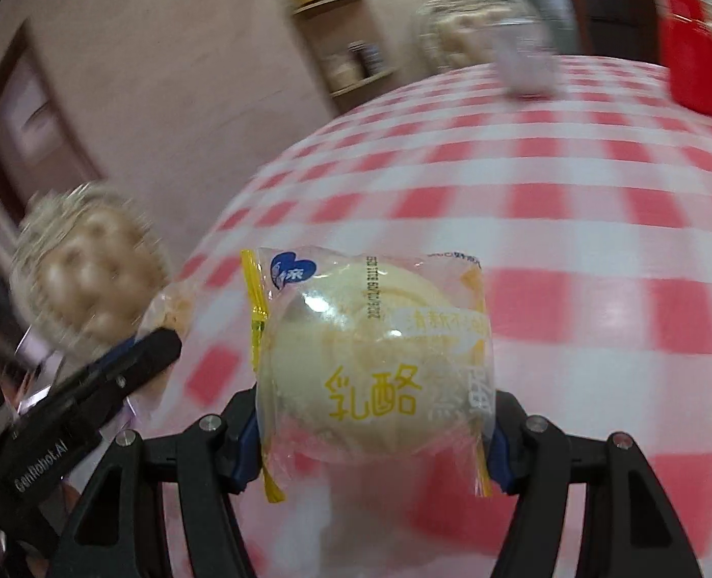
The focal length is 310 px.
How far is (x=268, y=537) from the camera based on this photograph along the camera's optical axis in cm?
12.9

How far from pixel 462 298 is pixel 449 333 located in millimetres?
16

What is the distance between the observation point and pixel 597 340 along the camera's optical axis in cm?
13.1

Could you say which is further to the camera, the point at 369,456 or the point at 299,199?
the point at 299,199

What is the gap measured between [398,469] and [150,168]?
1.343 metres

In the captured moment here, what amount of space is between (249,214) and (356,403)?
0.448 metres

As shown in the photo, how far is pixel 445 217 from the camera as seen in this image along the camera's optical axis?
25.8cm

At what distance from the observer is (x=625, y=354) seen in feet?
0.382

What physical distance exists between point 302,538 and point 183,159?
125.2cm

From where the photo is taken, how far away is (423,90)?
63.6 centimetres

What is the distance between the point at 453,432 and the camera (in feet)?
0.254

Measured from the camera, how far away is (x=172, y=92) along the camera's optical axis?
0.820m

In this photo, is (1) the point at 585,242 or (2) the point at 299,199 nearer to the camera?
(1) the point at 585,242

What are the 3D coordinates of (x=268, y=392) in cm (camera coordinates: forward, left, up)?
(8.6, 2.6, -3.0)

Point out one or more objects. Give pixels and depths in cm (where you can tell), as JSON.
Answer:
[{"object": "pastry packet", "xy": [172, 310]}, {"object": "round pale bun", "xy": [371, 366], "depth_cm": 8.0}]

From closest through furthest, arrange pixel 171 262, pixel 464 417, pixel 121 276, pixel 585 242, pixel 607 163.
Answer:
1. pixel 464 417
2. pixel 585 242
3. pixel 607 163
4. pixel 121 276
5. pixel 171 262

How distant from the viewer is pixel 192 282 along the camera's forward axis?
0.386 metres

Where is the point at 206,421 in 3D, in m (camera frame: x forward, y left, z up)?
(0.080, 0.045, -0.039)
